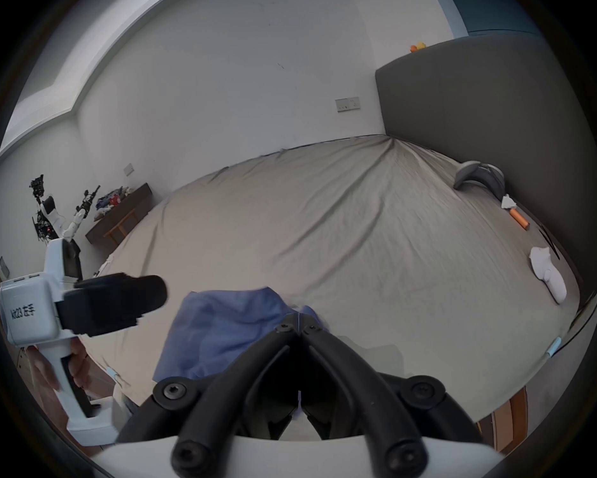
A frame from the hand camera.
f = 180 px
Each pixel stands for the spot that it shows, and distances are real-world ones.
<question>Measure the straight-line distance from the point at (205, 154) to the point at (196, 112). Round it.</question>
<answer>37 centimeters.</answer>
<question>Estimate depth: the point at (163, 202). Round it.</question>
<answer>124 centimeters.</answer>
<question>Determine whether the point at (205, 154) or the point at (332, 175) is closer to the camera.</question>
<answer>The point at (332, 175).</answer>
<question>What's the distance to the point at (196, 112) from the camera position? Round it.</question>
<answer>104 centimeters.</answer>
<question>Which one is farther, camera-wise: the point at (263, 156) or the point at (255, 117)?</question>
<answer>The point at (263, 156).</answer>
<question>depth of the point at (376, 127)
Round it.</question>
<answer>112 centimeters.</answer>
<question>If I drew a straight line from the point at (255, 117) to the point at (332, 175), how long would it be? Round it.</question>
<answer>94 centimeters.</answer>
